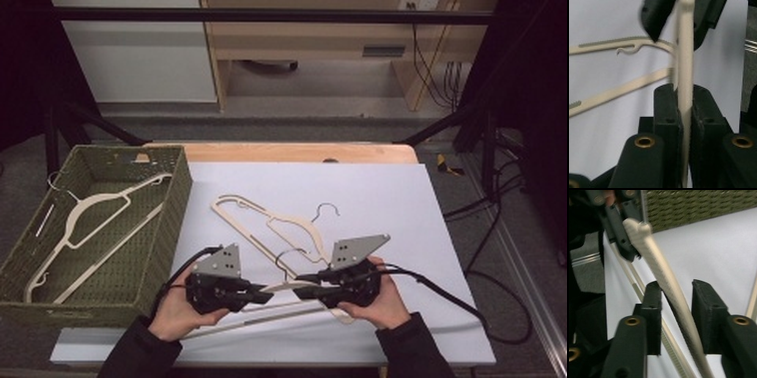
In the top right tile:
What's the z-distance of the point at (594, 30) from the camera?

Roughly 306 millimetres from the viewpoint.

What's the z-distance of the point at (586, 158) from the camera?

Roughly 213 millimetres from the viewpoint.

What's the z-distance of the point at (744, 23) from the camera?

Roughly 354 millimetres from the viewpoint.

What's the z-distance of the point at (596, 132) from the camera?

Roughly 228 millimetres from the viewpoint.

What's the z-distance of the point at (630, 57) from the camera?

Roughly 288 millimetres from the viewpoint.

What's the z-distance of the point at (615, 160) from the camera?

Roughly 215 millimetres from the viewpoint.

